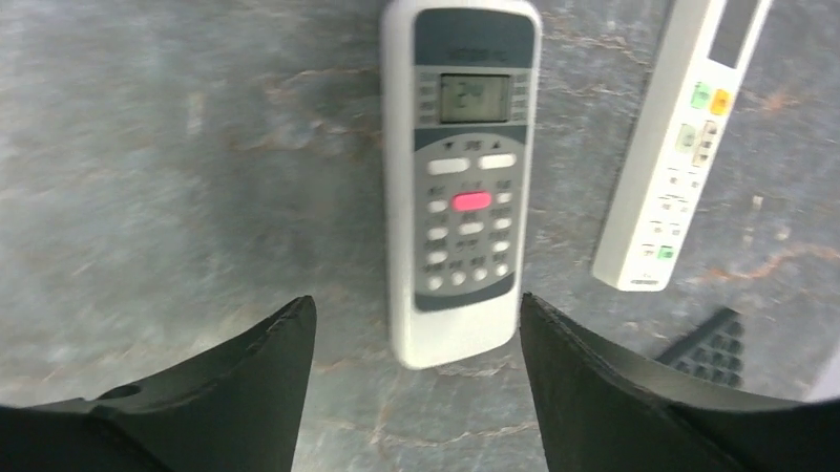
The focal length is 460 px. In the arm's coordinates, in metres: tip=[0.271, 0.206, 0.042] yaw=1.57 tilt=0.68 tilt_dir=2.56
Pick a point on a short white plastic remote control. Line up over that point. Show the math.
Short white plastic remote control: at (713, 30)
Going straight down, the gripper lands at: (399, 287)
Gap right in the picture ≈ 0.136 m
Gap up in the picture ≈ 0.090 m
Picture right, in the arm's axes = (cos(yaw), sin(yaw)) = (cos(1.57), sin(1.57)) = (0.001, 1.000)
Picture up, in the arm's axes = (-sin(yaw), cos(yaw)) = (-1.000, 0.001)
Move = gap right · picture right + gap up · picture up = 0.136 · (0.001, 1.000) + 0.090 · (-1.000, 0.001) = (-0.090, 0.136) m
New position = tip + move = (0.271, 0.206) + (-0.090, 0.136) = (0.181, 0.342) m
Distance to move = √((-0.090)² + 0.136²) = 0.163 m
Lined up to begin with (within 0.02 m)? 0.163 ≥ 0.02, so no
